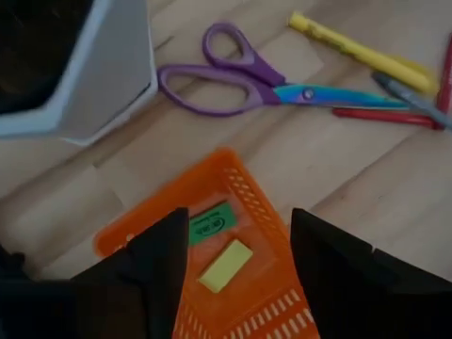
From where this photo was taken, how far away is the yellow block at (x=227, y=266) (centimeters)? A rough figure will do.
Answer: 26 cm
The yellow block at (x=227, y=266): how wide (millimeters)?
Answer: 22 mm
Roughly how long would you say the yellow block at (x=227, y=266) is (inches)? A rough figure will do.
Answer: 2 in
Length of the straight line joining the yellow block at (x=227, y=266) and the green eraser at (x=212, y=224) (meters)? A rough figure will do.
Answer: 0.04 m
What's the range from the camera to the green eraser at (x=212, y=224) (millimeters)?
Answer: 252 mm
